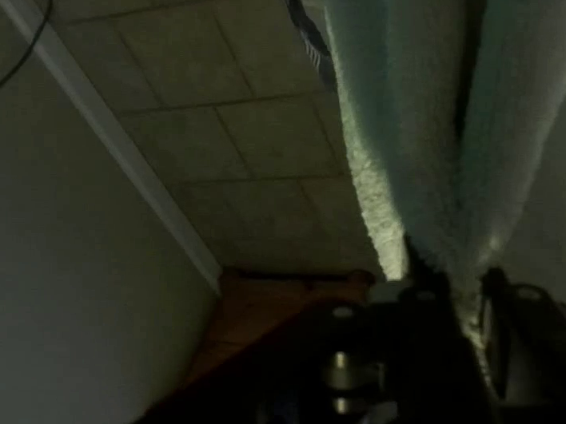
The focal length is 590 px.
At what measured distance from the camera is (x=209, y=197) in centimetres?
219.3

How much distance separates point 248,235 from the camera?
2312 mm

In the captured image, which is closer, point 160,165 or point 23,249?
point 23,249

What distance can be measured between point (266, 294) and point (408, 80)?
7.530ft

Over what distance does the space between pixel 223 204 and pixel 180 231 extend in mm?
190

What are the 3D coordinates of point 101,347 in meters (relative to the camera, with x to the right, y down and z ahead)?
(-0.554, 0.420, 1.895)

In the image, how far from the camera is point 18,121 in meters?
1.645

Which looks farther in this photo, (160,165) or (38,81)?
(160,165)

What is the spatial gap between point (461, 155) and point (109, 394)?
6.409 feet

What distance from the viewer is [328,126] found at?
1.723 m

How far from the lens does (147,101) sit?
1.893 meters

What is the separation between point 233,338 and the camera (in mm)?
2308

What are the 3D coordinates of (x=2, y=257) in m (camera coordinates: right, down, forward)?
(-0.714, 0.116, 1.594)

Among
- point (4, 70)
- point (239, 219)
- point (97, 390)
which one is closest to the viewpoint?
point (4, 70)

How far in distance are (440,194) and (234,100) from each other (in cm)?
166.7

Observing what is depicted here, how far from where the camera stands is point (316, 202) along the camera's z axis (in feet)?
6.617

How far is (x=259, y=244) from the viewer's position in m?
2.337

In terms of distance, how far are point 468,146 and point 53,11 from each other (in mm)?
1796

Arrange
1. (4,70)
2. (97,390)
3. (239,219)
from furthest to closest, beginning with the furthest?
(239,219) → (97,390) → (4,70)

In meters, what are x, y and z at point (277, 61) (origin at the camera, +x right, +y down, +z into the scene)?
(-0.012, -0.411, 1.602)

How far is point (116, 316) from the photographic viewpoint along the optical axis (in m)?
1.948

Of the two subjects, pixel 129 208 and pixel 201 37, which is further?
pixel 129 208

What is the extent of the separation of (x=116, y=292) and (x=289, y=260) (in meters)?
0.691
